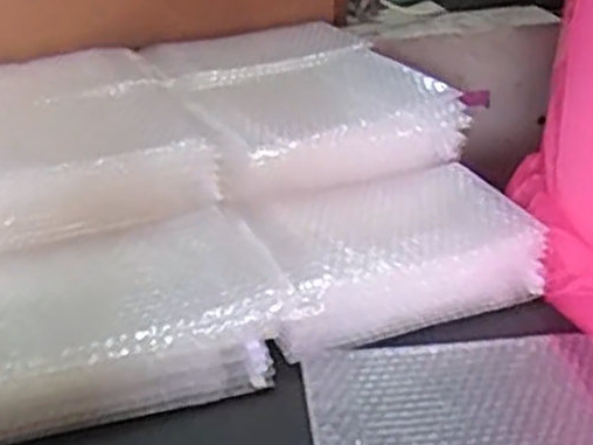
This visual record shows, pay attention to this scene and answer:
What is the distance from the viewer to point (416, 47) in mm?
1462

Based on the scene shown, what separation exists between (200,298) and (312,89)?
39.2 cm

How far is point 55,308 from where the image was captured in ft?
2.69

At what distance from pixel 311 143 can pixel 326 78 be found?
184 millimetres

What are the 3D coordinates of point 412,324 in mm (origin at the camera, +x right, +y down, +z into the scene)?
(117, 102, 918)

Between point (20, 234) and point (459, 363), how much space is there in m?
0.45

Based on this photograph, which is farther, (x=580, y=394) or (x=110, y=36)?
(x=110, y=36)

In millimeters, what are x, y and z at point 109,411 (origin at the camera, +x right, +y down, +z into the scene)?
(-162, 163, 804)

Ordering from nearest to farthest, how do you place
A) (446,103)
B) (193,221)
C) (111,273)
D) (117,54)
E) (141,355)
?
1. (141,355)
2. (111,273)
3. (193,221)
4. (446,103)
5. (117,54)

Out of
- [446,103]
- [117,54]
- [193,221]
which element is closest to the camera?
[193,221]

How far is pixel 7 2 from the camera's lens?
3.994 ft

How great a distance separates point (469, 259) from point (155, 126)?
1.259 feet

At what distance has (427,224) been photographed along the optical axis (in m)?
0.97

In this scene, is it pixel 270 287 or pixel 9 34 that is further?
pixel 9 34

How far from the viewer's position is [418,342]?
897 millimetres

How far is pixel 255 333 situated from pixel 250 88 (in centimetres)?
37.6

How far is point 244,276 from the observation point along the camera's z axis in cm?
86.5

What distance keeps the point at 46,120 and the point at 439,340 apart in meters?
0.51

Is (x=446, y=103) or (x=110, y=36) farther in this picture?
(x=110, y=36)

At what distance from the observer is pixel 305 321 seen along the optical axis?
855 millimetres

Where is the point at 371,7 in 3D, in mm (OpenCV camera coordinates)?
(116, -332, 1392)

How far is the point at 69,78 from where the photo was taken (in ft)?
3.70

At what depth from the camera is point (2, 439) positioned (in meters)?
0.78
